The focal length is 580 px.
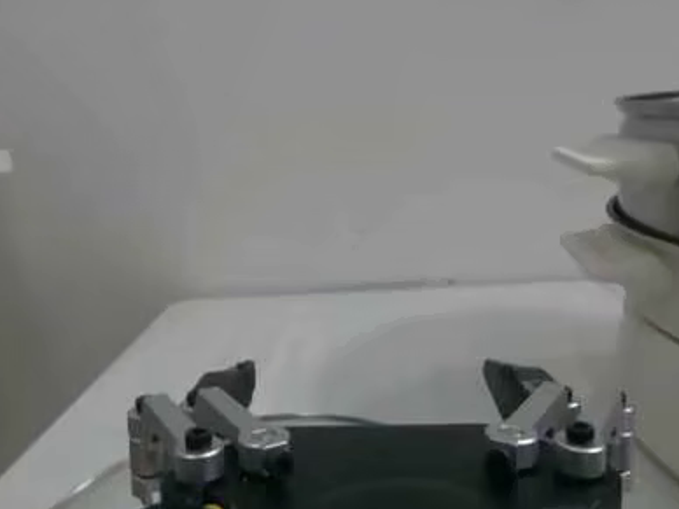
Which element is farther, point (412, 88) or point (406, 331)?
point (412, 88)

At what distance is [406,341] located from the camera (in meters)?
0.554

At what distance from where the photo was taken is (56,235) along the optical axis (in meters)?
0.734

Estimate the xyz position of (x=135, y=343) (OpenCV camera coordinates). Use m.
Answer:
(-0.214, 0.093, 0.606)

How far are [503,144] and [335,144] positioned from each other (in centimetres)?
18.8

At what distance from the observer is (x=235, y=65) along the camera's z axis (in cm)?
64.3

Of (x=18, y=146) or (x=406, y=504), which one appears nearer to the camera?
(x=406, y=504)

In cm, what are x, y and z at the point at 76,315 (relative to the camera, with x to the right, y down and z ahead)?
(-35.3, 8.2, 77.0)

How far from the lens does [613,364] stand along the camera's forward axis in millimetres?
475

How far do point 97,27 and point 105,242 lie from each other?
258 mm

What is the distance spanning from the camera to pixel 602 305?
0.592m

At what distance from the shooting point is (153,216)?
71.1 centimetres

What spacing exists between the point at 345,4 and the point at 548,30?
8.46 inches

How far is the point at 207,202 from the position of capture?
0.698 meters

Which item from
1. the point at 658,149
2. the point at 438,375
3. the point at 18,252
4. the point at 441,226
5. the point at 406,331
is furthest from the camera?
the point at 18,252

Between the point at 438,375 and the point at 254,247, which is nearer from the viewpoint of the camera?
the point at 438,375

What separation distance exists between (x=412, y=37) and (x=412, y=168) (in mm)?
142

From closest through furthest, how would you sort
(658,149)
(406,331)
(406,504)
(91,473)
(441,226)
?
(406,504), (658,149), (91,473), (406,331), (441,226)

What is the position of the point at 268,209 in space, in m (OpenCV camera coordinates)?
(-0.085, -0.055, 0.694)

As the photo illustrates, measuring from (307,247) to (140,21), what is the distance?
319 millimetres

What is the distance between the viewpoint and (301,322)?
62.7cm

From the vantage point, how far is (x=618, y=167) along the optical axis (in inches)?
11.91

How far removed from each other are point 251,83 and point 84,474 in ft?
1.423
